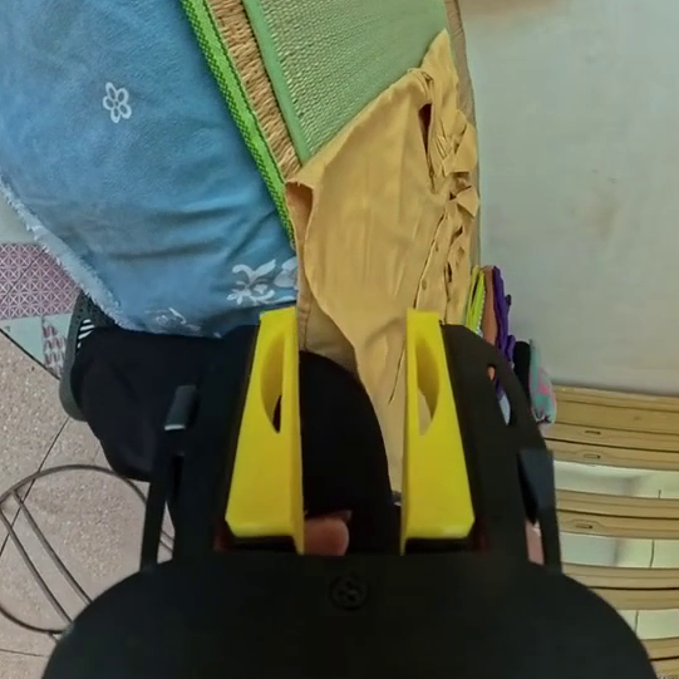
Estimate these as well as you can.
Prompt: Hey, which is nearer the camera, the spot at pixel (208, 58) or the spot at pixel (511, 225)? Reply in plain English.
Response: I'd say the spot at pixel (208, 58).

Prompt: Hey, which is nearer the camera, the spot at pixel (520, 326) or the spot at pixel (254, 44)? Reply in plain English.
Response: I'd say the spot at pixel (254, 44).

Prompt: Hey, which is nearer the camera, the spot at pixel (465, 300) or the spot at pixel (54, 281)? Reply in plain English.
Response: I'd say the spot at pixel (54, 281).

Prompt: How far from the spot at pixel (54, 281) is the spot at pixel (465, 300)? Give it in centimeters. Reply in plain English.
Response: Somewhere around 99.1cm.

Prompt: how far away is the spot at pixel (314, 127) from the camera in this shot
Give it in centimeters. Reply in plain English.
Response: The spot at pixel (314, 127) sits about 21.9cm away.

